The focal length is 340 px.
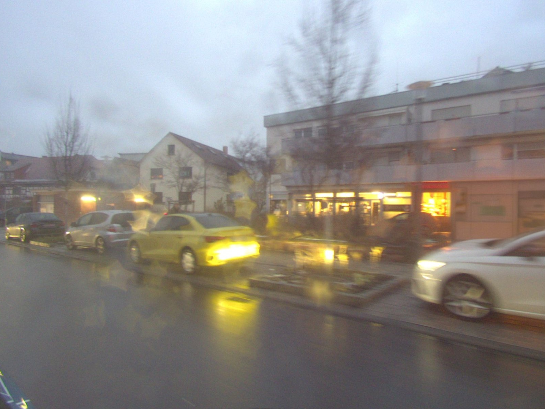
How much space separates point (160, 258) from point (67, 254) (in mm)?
6163

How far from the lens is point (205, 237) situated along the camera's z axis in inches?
302

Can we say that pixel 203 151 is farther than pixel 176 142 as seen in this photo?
Yes

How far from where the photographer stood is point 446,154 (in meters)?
24.3

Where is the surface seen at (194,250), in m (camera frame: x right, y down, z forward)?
(-1.78, 1.01, 7.71)

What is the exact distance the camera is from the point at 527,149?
71.4 ft

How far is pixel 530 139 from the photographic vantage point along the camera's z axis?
21.4 metres

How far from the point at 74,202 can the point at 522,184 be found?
28348mm

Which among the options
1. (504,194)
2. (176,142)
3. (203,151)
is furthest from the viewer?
(203,151)

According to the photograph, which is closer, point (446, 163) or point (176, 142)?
point (446, 163)

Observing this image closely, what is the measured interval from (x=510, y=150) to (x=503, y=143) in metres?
0.65

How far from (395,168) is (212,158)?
22.7 meters

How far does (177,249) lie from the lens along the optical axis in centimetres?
823

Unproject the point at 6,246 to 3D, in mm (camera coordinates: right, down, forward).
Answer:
(-12631, 1931, 15863)

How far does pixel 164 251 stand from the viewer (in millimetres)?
8578

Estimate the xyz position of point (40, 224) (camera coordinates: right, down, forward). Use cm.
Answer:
(-1119, 96, 1614)

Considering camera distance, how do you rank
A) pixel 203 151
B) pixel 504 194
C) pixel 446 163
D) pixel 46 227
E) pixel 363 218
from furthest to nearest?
pixel 203 151
pixel 446 163
pixel 504 194
pixel 46 227
pixel 363 218

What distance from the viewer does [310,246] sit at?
11017 millimetres

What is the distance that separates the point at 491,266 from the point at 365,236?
6.51 meters

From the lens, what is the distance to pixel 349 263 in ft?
31.7

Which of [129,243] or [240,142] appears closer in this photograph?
[129,243]

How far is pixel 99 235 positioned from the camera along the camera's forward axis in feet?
38.1

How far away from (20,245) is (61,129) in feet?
18.9
